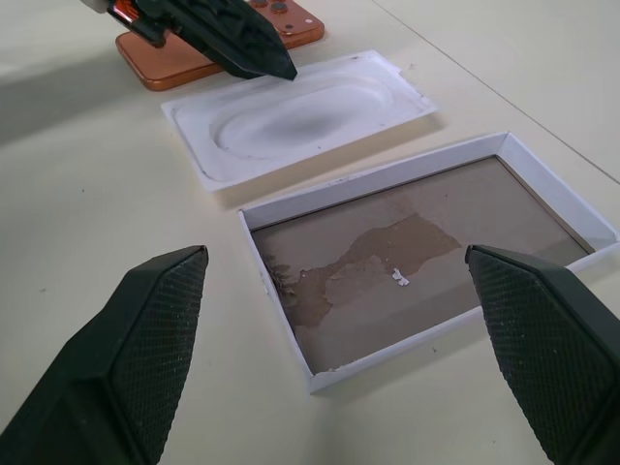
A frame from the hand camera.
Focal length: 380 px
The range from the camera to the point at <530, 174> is 24.0 cm.
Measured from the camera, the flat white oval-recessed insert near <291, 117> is 26.6 cm away.
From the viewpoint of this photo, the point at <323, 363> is 16.7 cm away.
